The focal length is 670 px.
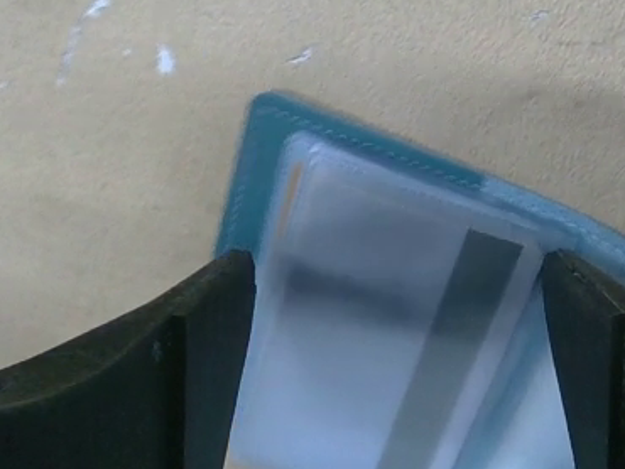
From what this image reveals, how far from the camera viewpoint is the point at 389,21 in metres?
0.144

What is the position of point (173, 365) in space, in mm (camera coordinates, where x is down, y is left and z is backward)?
(19, 20, -101)

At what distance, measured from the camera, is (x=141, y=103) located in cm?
17.7

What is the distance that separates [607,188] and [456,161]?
0.113 ft

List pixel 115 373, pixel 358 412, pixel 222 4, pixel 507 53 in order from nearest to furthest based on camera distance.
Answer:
pixel 115 373 → pixel 507 53 → pixel 222 4 → pixel 358 412

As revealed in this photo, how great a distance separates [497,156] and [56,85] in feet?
0.389

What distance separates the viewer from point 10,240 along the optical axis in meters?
0.215

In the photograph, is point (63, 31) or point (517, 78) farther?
point (63, 31)

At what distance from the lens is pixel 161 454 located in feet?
0.318

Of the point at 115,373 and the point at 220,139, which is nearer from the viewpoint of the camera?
the point at 115,373

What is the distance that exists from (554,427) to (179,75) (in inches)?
5.12

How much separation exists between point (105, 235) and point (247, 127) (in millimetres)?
60

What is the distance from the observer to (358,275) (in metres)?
0.167

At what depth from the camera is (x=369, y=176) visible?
155 mm

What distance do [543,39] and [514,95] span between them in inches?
0.53

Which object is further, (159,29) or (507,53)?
(159,29)

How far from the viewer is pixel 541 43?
0.133 metres

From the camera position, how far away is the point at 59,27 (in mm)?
177

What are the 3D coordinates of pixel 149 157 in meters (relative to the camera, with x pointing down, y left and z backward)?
(-0.021, 0.043, -0.183)

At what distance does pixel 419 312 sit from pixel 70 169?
10.6cm

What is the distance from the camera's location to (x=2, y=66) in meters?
0.190

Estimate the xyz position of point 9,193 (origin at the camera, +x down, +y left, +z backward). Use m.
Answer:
(-0.013, 0.088, -0.208)

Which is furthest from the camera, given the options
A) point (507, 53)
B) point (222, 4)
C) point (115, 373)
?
point (222, 4)
